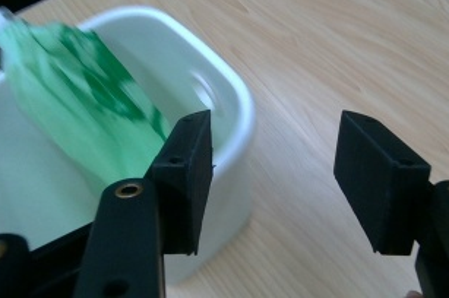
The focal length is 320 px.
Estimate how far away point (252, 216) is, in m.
0.273
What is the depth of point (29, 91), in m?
0.163
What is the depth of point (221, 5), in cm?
41.9
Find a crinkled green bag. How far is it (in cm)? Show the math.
Position in the image: (79, 95)
Opposite edges: (41, 128), (120, 62)
Size in pixels = sqrt((120 - 41)**2 + (128 - 62)**2) = 103 px
Real size ~ 5.4 cm
Depth = focal length * real size / size in pixels = 320 * 5.4 / 103 = 16.8 cm
